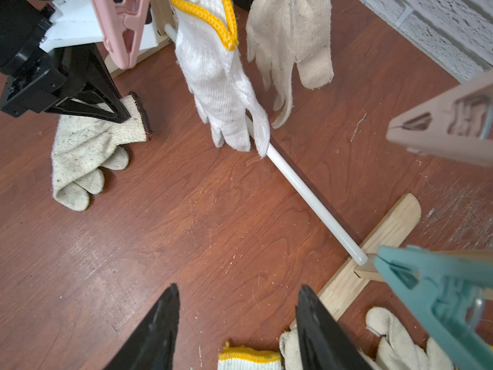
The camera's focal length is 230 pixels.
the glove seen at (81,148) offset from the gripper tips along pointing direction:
0.203 m
